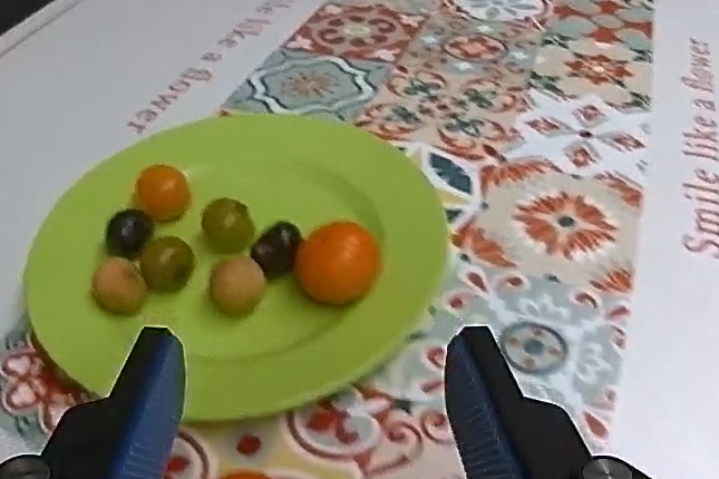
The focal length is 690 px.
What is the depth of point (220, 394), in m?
0.274
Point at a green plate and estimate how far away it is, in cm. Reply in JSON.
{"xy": [305, 361], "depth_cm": 28.8}
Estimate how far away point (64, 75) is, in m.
0.554
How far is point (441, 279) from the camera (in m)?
0.312
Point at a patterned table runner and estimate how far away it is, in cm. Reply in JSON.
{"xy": [573, 105], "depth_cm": 45.3}
